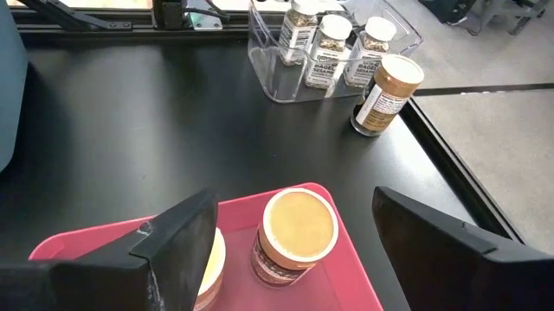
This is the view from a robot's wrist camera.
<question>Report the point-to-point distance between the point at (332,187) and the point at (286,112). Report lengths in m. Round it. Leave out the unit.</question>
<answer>0.14</answer>
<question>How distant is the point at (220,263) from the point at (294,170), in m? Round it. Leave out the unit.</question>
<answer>0.21</answer>
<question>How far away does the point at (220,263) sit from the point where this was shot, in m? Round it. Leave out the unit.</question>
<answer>0.19</answer>
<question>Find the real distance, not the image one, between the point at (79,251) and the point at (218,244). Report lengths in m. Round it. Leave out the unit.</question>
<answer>0.13</answer>
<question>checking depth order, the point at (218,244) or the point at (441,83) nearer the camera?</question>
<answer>point at (218,244)</answer>
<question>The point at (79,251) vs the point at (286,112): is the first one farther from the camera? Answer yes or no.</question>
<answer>no</answer>
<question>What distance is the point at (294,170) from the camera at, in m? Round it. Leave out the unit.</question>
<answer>0.38</answer>
